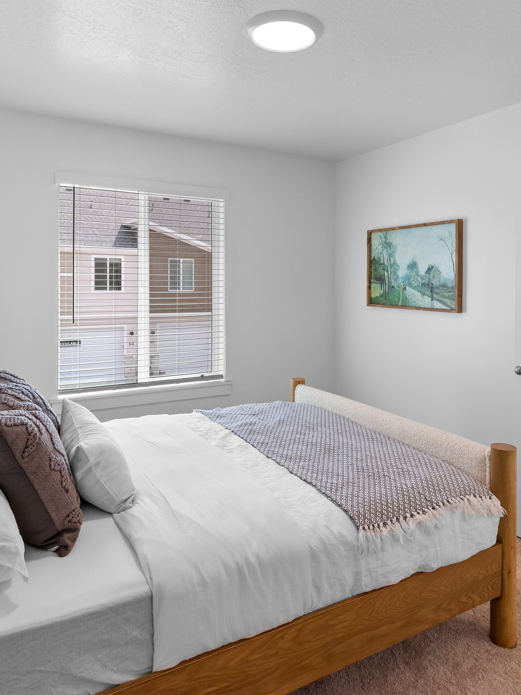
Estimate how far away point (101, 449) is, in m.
1.722
